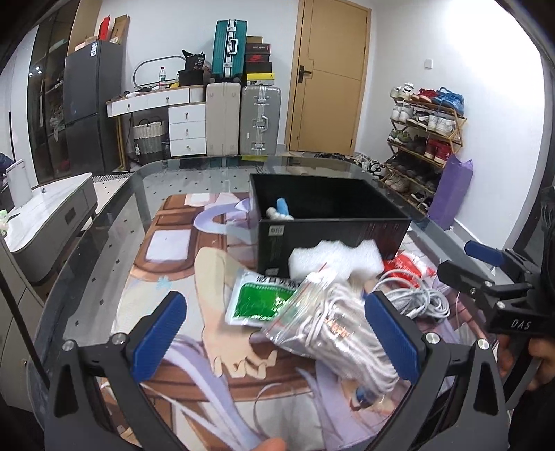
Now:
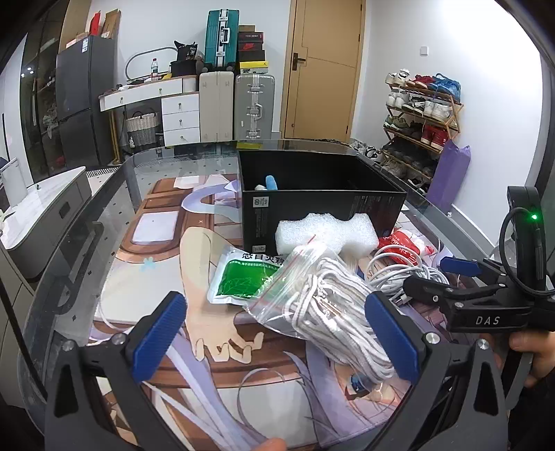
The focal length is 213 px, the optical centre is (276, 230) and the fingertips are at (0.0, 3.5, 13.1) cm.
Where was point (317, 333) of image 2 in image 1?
[327, 352]
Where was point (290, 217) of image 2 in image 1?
[303, 245]
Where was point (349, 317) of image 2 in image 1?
[356, 338]
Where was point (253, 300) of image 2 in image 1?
[269, 323]
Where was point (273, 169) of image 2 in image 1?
[284, 192]
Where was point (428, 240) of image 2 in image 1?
[429, 261]
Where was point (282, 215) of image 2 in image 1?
[295, 241]
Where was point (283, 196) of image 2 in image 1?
[297, 226]
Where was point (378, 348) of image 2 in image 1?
[381, 366]
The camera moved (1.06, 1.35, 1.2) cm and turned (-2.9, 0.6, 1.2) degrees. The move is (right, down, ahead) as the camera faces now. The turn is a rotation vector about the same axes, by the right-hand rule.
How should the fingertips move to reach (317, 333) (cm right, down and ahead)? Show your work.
Same point in image 1: (327, 352)
Lens distortion: too large to triangulate
Depth ≈ 12.0 cm
Right of the camera ≈ 2.6 cm
Down from the camera ≈ 6.4 cm
From the fingertips = (right, down, depth) - fingertips = (2.6, 6.4, 12.0) - (0.0, 3.5, 13.1) = (2.6, 2.9, -1.1) cm
Would closing now pinch that exact spot? no
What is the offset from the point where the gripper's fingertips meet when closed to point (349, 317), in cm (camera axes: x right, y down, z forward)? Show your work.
Same point in image 1: (356, 338)
Lens distortion: too large to triangulate
Depth ≈ 12.3 cm
Right of the camera ≈ 4.7 cm
Down from the camera ≈ 5.6 cm
From the fingertips = (right, down, depth) - fingertips = (4.7, 5.6, 12.3) - (0.0, 3.5, 13.1) = (4.7, 2.1, -0.8) cm
Would closing now pinch that exact spot? maybe
